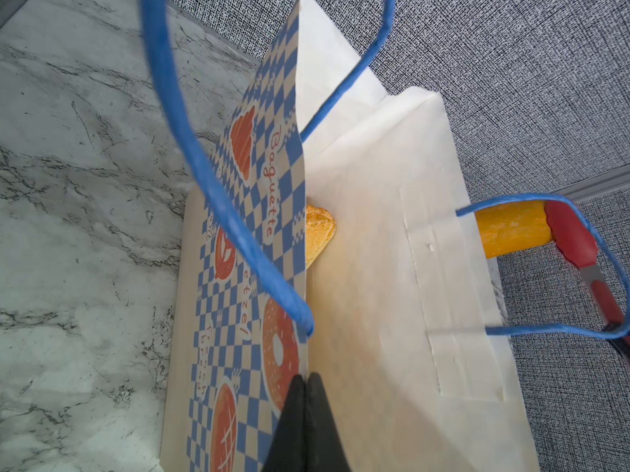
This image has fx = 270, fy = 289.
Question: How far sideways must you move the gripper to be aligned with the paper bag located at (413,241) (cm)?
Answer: 8.9 cm right, roughly.

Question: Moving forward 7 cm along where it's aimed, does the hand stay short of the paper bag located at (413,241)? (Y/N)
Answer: Y

